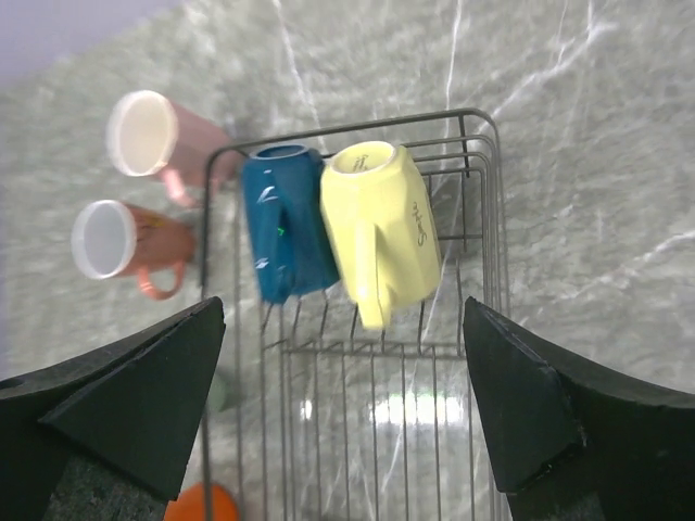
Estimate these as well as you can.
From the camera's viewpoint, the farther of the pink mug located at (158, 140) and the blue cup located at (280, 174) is the pink mug.
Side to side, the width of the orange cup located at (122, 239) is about 7.3 cm.
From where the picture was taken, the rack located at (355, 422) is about 43.8 cm away.
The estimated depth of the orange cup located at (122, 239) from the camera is 45.9 cm.
